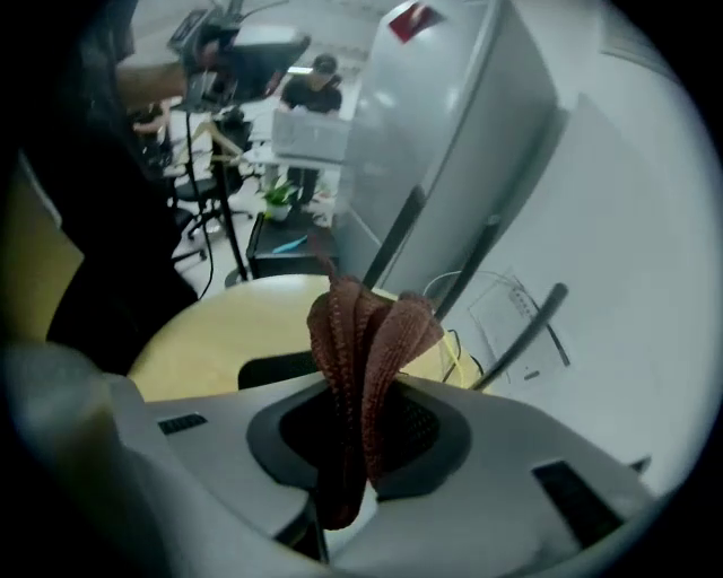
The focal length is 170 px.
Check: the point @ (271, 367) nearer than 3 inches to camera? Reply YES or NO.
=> NO
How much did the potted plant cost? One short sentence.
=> The photo can't show what the plant cost.
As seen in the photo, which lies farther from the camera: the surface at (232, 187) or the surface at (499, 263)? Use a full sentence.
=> Of the surface at (232, 187) and the surface at (499, 263), the camera is farther from the surface at (232, 187).
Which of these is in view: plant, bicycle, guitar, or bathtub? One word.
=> Plant
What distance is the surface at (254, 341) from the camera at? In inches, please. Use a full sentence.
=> The distance from the camera to the surface at (254, 341) comes out to 8.0 inches.
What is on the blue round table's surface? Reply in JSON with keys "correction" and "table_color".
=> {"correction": "The round table is not blue.", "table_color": "yellow"}
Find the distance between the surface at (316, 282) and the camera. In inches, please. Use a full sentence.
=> The surface at (316, 282) is at a depth of 12.1 inches.
